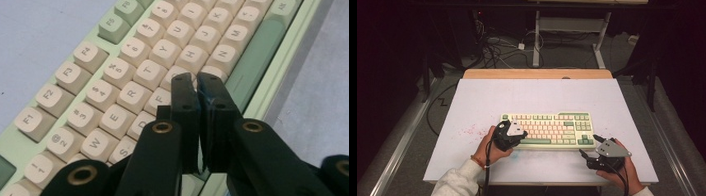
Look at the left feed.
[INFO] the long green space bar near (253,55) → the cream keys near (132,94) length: 8 centimeters
